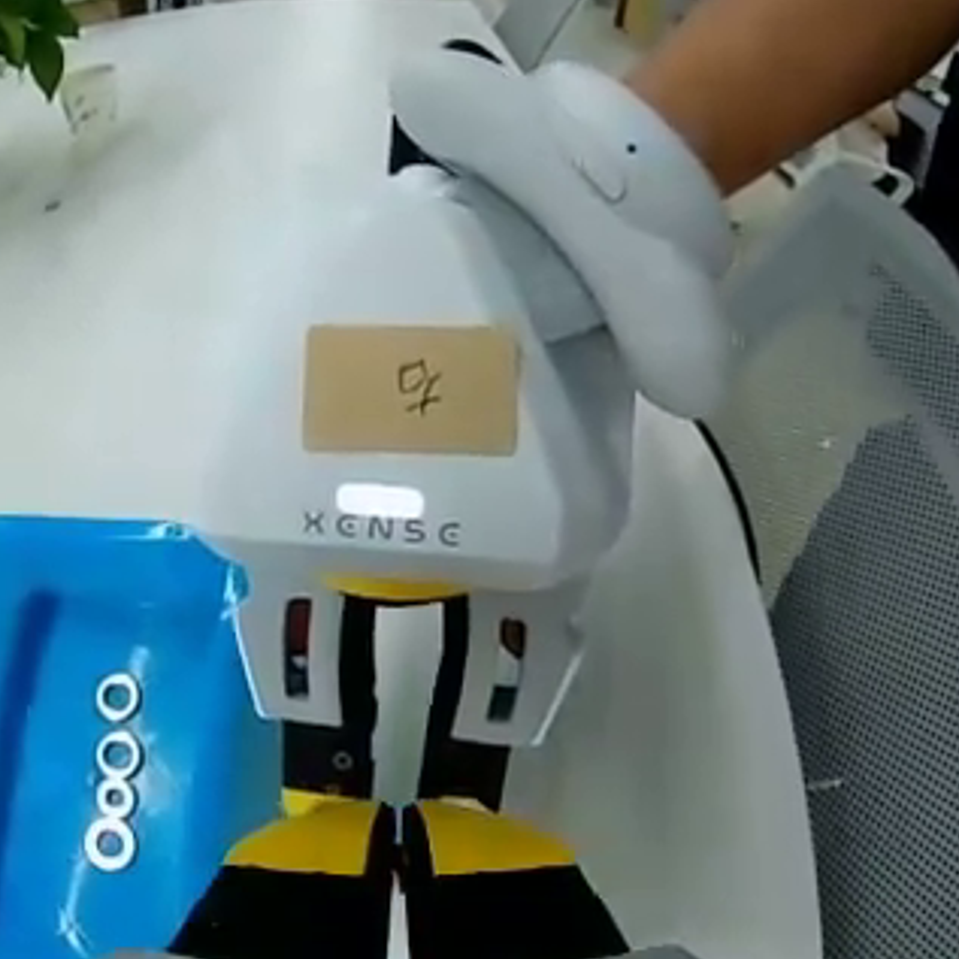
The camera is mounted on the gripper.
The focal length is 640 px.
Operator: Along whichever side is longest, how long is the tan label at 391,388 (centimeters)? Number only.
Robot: 2.5
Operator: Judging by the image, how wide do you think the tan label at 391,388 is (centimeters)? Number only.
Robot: 1.5
